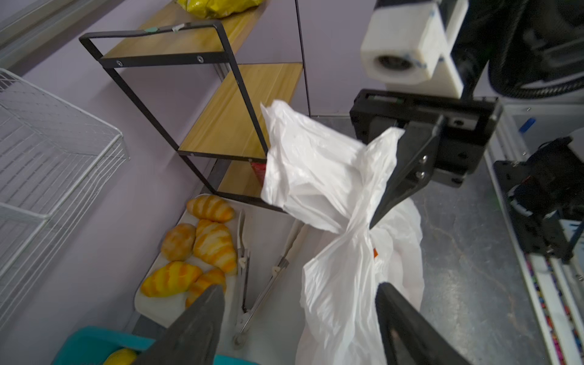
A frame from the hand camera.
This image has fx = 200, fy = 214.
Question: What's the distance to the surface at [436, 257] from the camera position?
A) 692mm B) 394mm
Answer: B

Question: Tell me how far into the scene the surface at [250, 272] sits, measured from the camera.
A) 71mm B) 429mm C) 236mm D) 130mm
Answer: B

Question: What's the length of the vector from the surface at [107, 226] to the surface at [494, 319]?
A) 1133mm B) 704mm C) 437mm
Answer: B

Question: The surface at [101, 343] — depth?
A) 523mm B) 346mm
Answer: B

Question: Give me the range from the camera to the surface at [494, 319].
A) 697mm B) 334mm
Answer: B

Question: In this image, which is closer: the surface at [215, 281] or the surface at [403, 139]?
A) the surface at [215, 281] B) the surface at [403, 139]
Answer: B

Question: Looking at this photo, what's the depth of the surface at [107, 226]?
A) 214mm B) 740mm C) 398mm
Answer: C

